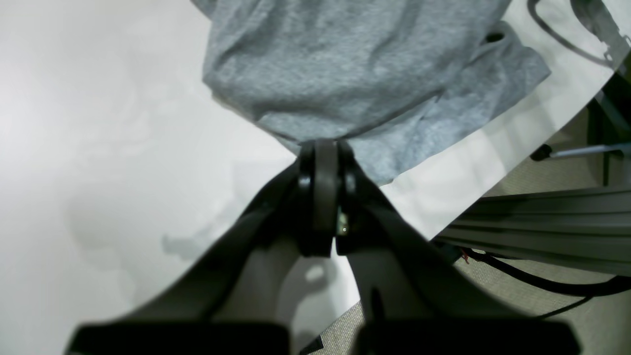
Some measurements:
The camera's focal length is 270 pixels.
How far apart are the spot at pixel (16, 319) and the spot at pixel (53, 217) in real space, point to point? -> Approx. 9.5 cm.
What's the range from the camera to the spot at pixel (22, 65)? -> Approx. 24.3 cm.
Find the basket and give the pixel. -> Not in this picture.
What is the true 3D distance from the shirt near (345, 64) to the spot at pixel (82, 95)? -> Approx. 25.2 cm.
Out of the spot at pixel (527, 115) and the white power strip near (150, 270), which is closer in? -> Not found.
